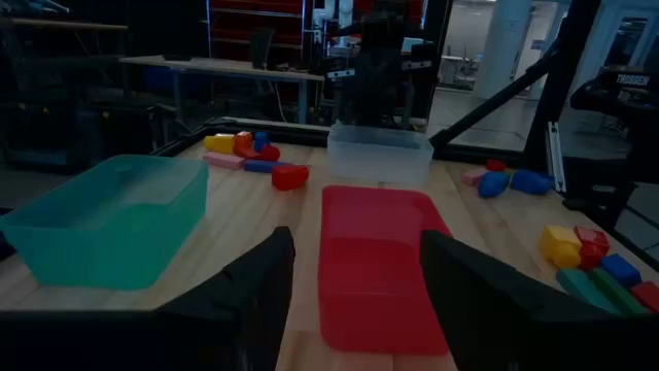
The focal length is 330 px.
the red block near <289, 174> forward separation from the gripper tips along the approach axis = 41 cm
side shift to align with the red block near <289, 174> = left 8 cm
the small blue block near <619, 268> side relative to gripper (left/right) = right
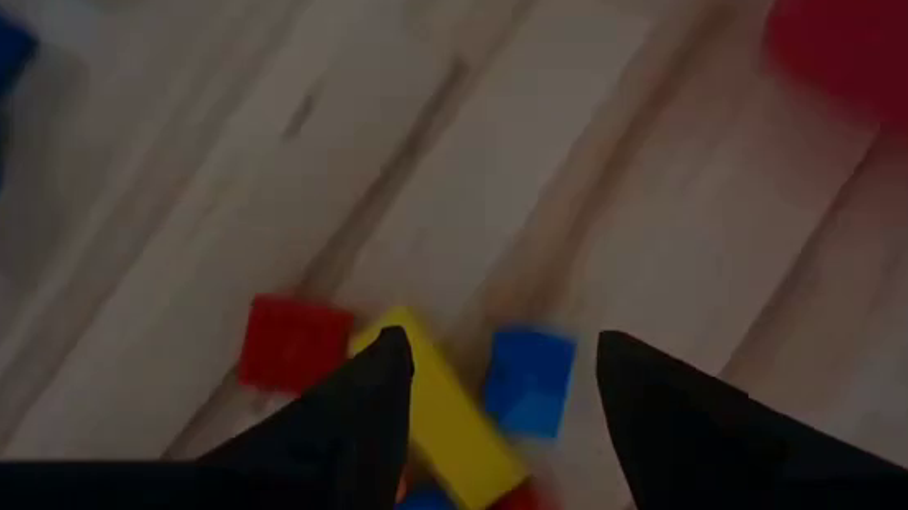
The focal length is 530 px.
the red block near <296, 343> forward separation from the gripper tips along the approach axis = 6 cm
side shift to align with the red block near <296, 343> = left 7 cm
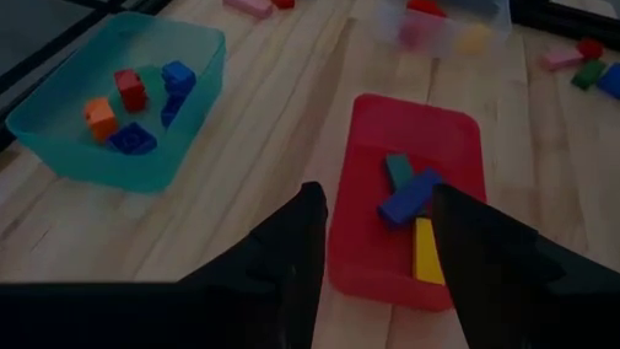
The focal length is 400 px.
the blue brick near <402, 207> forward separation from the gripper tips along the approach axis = 23 cm
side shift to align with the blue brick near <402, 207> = right 4 cm
